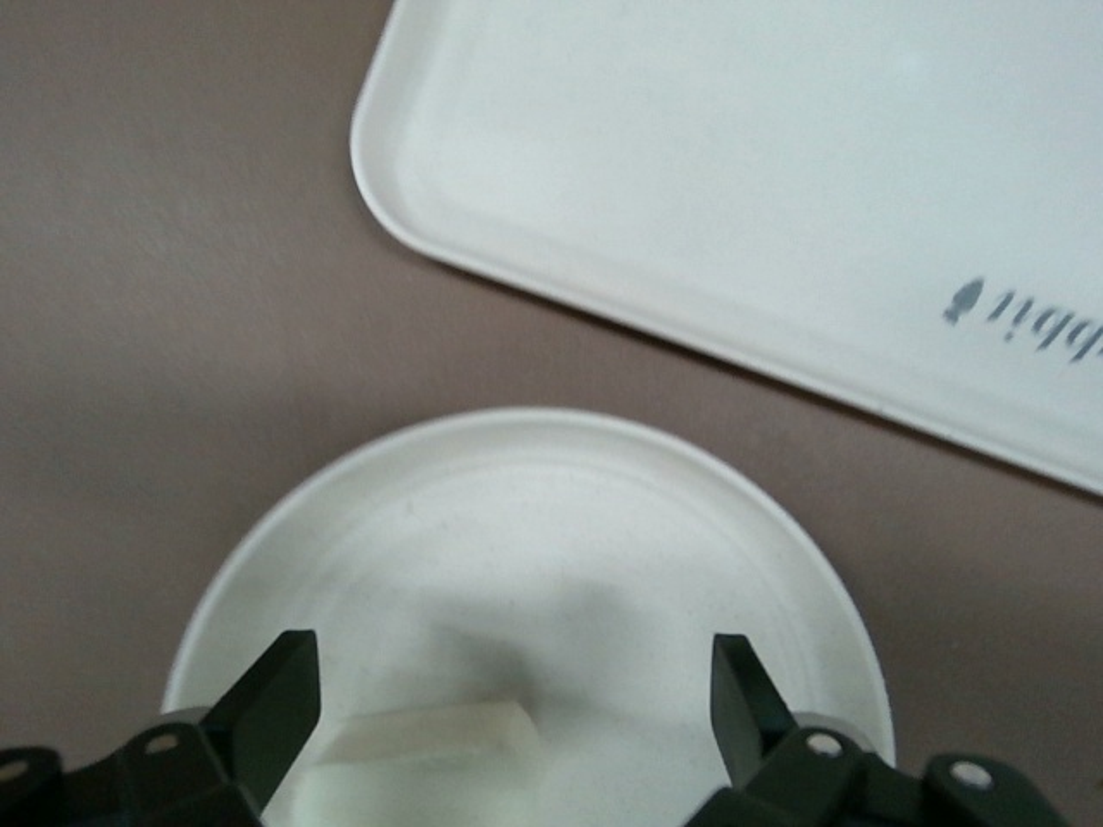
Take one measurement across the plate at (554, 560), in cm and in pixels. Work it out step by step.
Physical span ~ 18.1 cm
Opposite edges: (195, 615), (859, 618)
Apparent span = sqrt((859 - 195)**2 + (618 - 615)**2) = 664 px
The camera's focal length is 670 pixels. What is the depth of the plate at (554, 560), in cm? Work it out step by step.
Depth = focal length * physical span / apparent span = 670 * 18.1 / 664 = 18.3 cm
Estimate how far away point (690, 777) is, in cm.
20.0
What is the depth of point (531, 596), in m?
0.20
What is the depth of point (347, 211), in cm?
20.5
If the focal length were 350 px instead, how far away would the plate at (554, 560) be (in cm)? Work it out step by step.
Depth = focal length * physical span / apparent span = 350 * 18.1 / 664 = 9.5 cm
